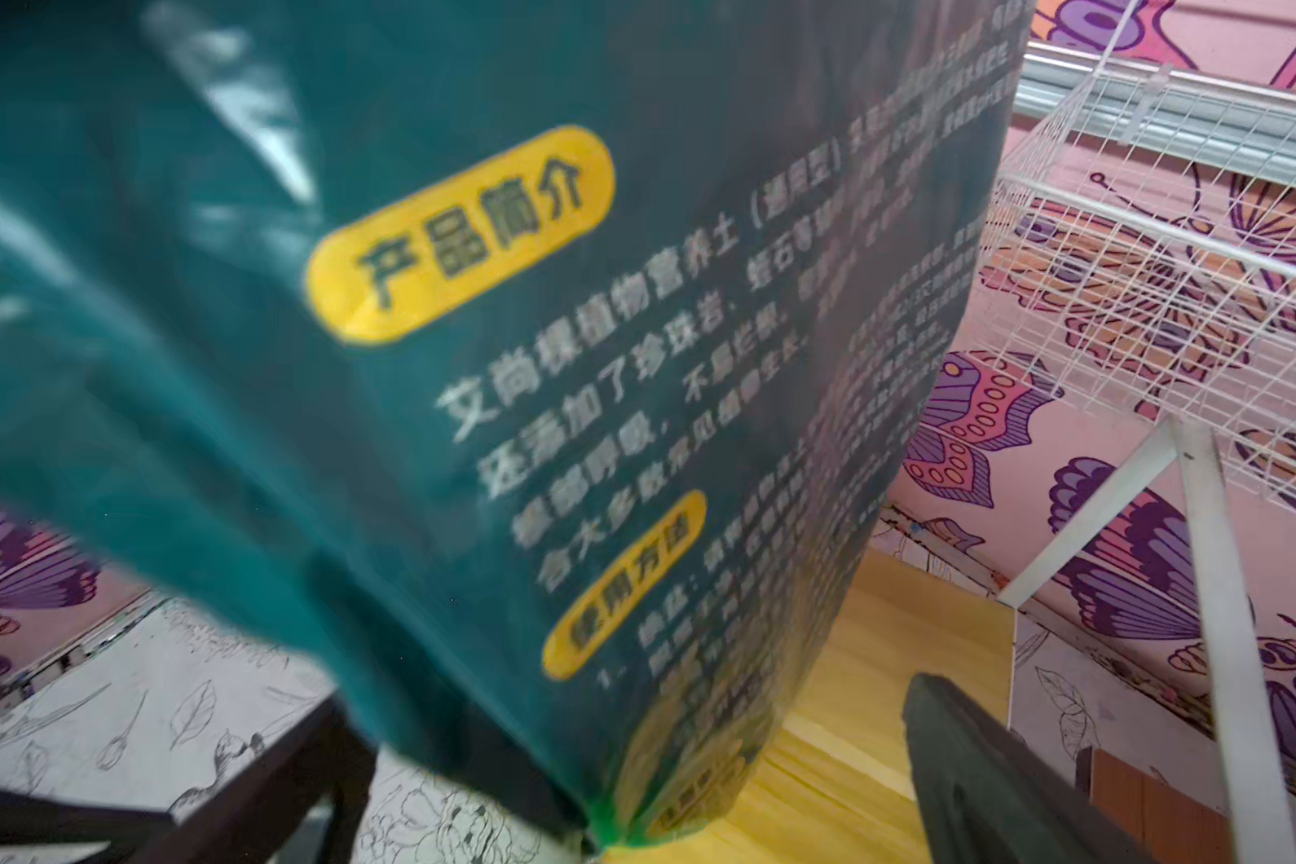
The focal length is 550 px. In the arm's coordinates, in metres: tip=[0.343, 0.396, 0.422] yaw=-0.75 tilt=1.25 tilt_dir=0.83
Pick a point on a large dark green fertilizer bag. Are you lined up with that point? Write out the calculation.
Large dark green fertilizer bag: at (427, 263)
Going straight down, the gripper lands at: (648, 713)
Error right in the picture ≈ -0.019 m
Error up in the picture ≈ 0.011 m
Picture right, in the arm's axes = (cos(yaw), sin(yaw)) = (cos(-0.75), sin(-0.75)) = (0.732, -0.682)
Picture up, in the arm's axes = (-sin(yaw), cos(yaw)) = (0.682, 0.732)
Move = error right × picture right + error up × picture up = -0.019 × (0.732, -0.682) + 0.011 × (0.682, 0.732) = (-0.006, 0.021) m
Target = tip + move = (0.343, 0.396) + (-0.006, 0.021) = (0.337, 0.417) m
Distance to move = √((-0.006)² + 0.021²) = 0.022 m
Lined up (within 0.02 m)? 0.022 ≥ 0.02, so no
